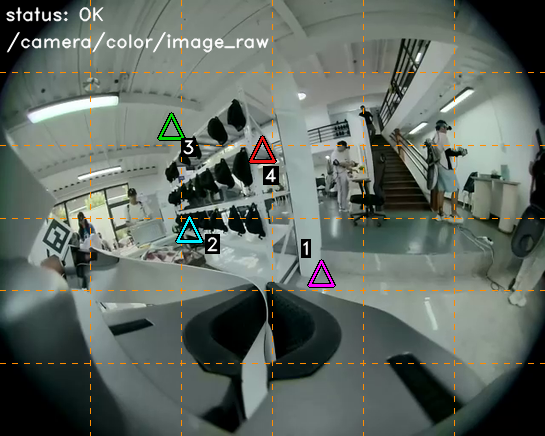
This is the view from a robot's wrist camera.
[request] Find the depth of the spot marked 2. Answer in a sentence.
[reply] I'd estimate 2.00 meters.
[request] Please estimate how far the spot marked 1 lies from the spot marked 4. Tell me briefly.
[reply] Around 1.49 meters, point to point.
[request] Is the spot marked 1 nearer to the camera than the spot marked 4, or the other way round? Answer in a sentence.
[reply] That's the spot marked 4.
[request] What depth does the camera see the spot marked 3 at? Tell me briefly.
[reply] Looks like 1.94 meters.
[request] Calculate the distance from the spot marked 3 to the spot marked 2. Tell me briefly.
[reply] ~2.21 meters
